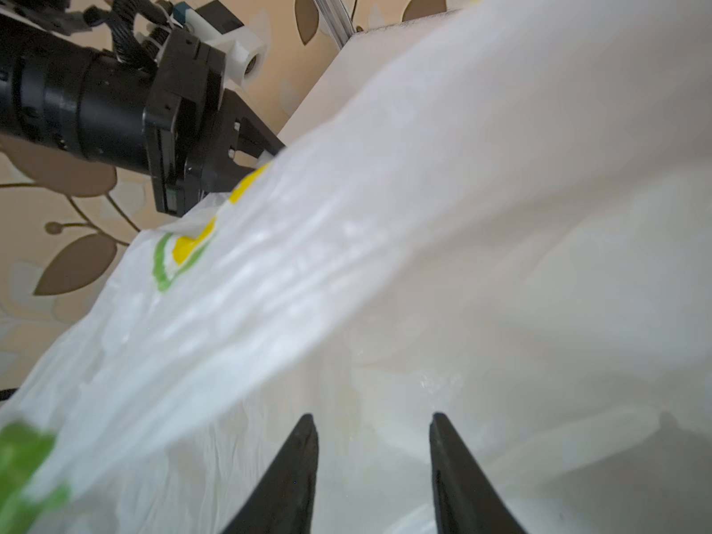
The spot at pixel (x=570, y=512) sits 6 in from the camera.
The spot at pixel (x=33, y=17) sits 7 in from the camera.
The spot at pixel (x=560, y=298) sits 8 in from the camera.
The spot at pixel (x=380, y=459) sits 8 in from the camera.
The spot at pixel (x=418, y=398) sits 9 in from the camera.
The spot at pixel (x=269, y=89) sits 23 in from the camera.
